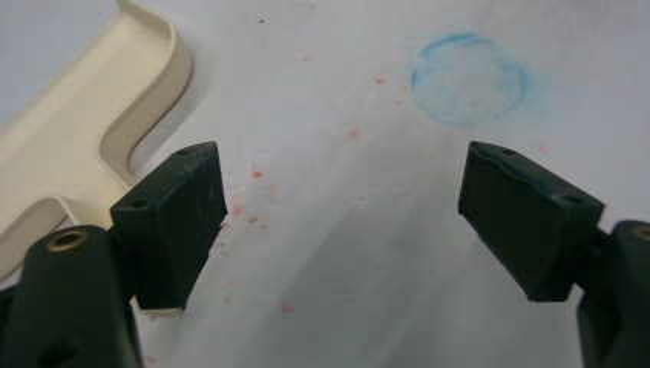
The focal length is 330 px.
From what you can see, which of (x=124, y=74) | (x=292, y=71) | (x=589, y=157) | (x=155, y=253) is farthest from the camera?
(x=124, y=74)

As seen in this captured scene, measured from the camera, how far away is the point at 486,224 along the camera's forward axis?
3.50 inches

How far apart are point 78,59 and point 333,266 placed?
0.214 m

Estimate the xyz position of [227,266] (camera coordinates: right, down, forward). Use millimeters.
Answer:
(-39, 33, 134)

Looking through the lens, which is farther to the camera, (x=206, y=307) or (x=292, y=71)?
(x=292, y=71)

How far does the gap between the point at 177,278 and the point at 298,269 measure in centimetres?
5.6

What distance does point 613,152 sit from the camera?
0.115m

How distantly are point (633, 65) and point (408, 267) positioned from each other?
0.378 feet

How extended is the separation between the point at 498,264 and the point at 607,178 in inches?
1.89

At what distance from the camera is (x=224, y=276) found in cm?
13.3

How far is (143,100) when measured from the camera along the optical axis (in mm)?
160

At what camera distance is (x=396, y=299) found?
0.373 feet

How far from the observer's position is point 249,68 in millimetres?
175

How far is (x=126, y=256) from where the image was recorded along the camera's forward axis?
71 mm

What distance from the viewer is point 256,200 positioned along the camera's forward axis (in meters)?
0.143

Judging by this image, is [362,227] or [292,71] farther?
[292,71]

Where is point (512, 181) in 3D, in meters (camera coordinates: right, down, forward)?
(0.044, -0.001, 0.078)
